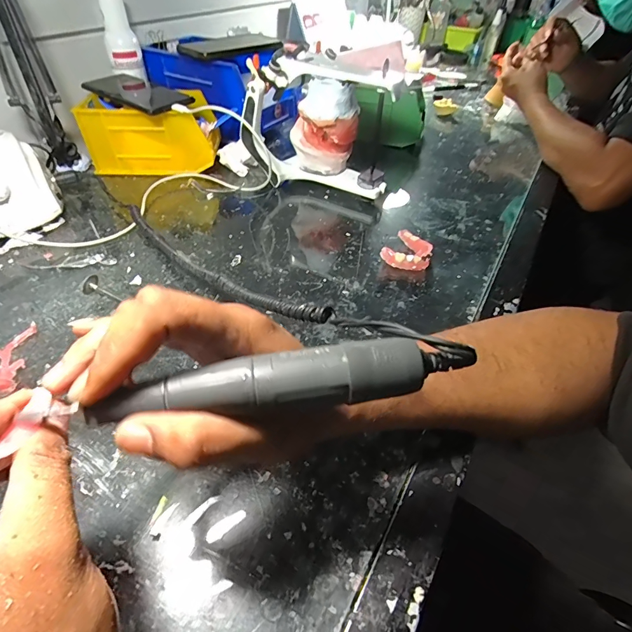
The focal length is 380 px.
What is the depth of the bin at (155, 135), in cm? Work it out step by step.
Endpoints: (71, 111), (220, 142)
Actual size ≈ 22.3 cm
Apparent size = √((220 - 71)² + (142 - 111)²) = 152 px
Distance = focal length · actual size / apparent size = 380 · 22.3 / 152 = 55.8 cm
